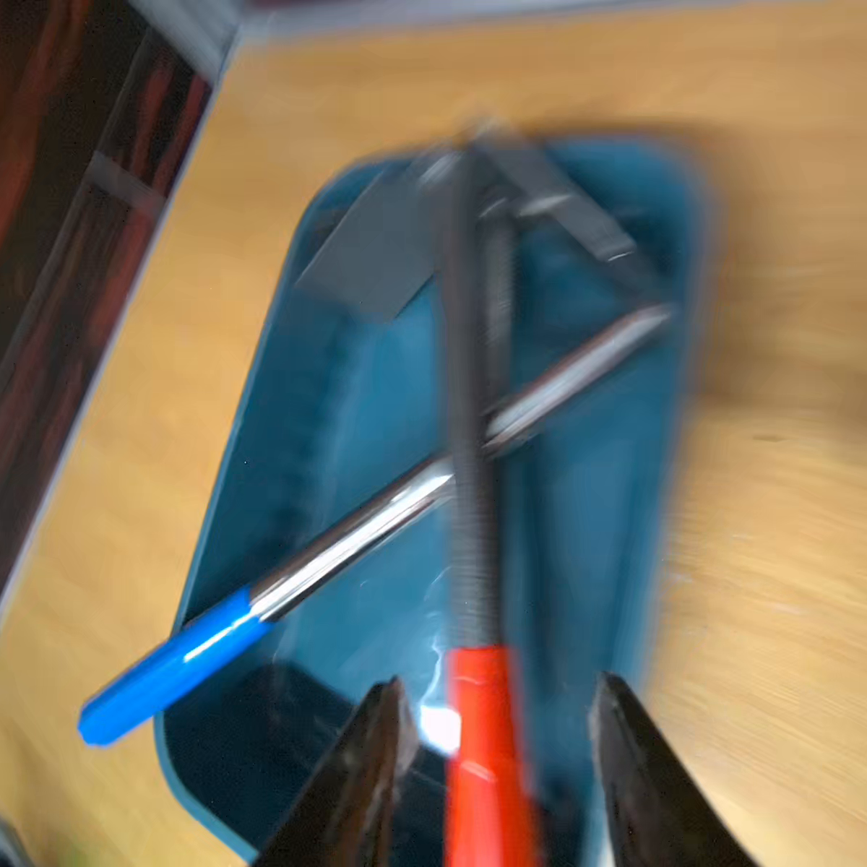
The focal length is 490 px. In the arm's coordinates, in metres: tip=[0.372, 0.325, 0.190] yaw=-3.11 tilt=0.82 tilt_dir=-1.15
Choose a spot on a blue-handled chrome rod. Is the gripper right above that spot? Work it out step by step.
Blue-handled chrome rod: pixel (237, 621)
Where the gripper would land: (615, 629)
Gap right in the image ≈ -0.169 m
Gap up in the image ≈ 0.002 m
Image right, in the arm's axes = (cos(yaw), sin(yaw)) = (cos(-3.11), sin(-3.11)) = (-1.000, -0.032)
Image up, in the arm's axes = (-sin(yaw), cos(yaw)) = (0.032, -1.000)
Move = gap right * image right + gap up * image up = -0.169 * (-1.000, -0.032) + 0.002 * (0.032, -1.000) = (0.169, 0.003) m
New position = tip + move = (0.372, 0.325) + (0.169, 0.003) = (0.541, 0.328) m
Length of the move = sqrt(0.169^2 + 0.003^2) = 0.169 m
Lined up (within 0.02 m)? 0.169 >= 0.02, so no
